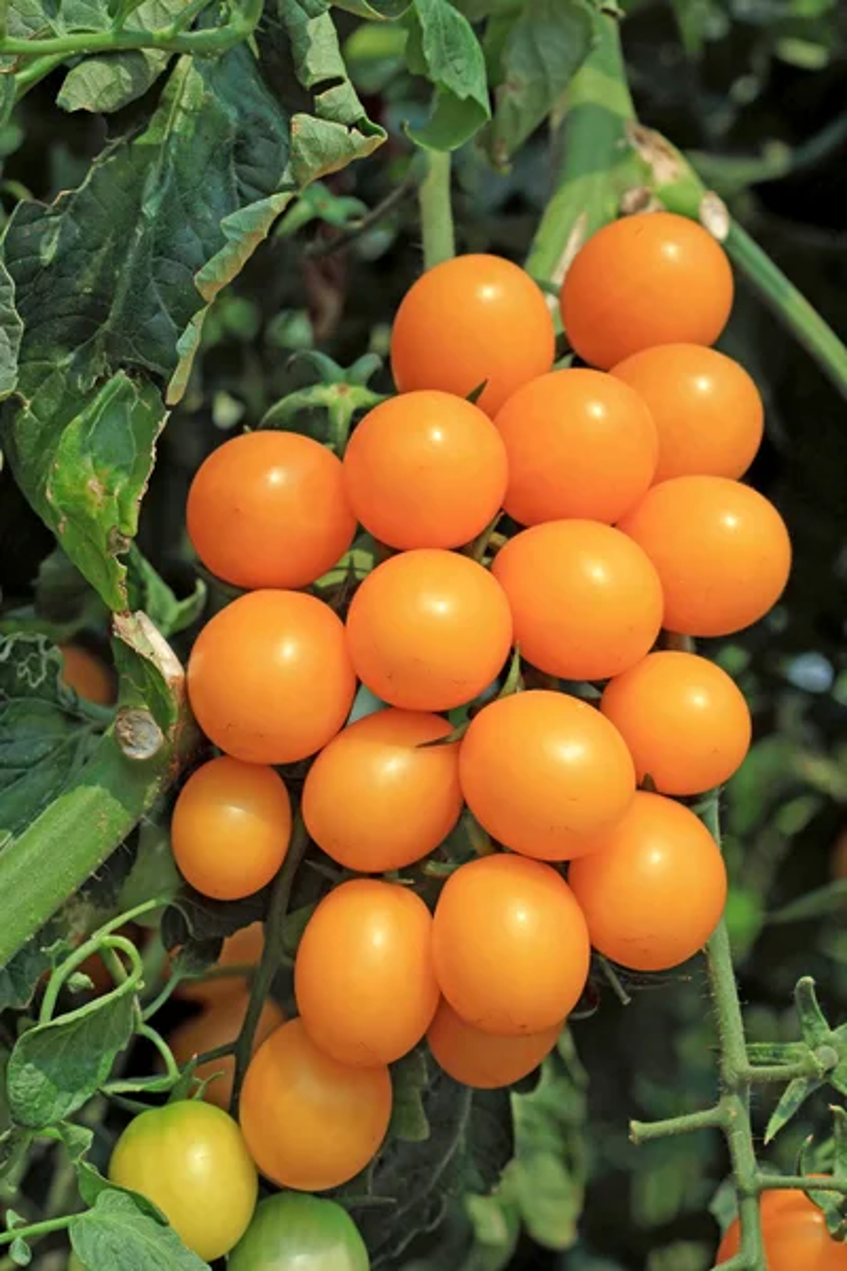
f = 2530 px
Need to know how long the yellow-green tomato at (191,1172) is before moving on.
Roughly 2.8 cm.
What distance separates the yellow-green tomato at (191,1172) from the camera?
Roughly 44.1 cm.
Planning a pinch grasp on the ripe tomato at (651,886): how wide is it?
Roughly 2.7 cm.
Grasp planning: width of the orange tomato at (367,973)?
Roughly 2.4 cm.
